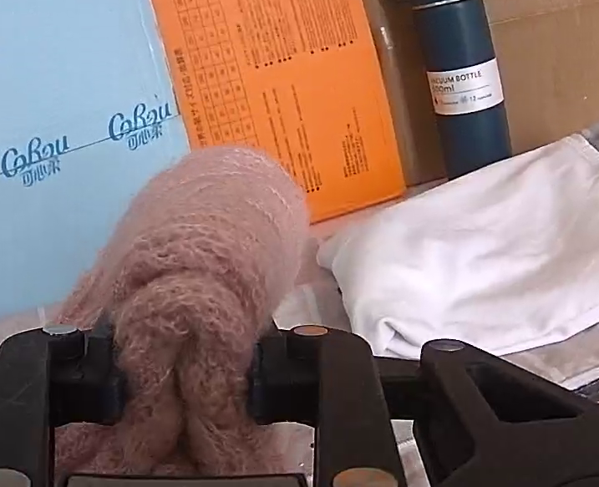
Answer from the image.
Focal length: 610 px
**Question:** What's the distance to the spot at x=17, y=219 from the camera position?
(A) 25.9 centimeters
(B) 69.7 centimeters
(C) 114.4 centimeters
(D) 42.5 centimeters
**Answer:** (D) 42.5 centimeters

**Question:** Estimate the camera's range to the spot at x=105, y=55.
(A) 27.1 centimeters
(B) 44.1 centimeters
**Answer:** (B) 44.1 centimeters

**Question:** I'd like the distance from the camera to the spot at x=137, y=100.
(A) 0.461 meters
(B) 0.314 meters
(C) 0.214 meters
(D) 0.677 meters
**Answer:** (A) 0.461 meters

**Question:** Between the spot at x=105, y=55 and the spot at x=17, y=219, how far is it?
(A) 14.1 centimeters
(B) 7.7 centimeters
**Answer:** (A) 14.1 centimeters

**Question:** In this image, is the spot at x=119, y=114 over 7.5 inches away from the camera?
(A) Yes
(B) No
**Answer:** (A) Yes

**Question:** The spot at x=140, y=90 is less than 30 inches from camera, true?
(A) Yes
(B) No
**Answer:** (A) Yes

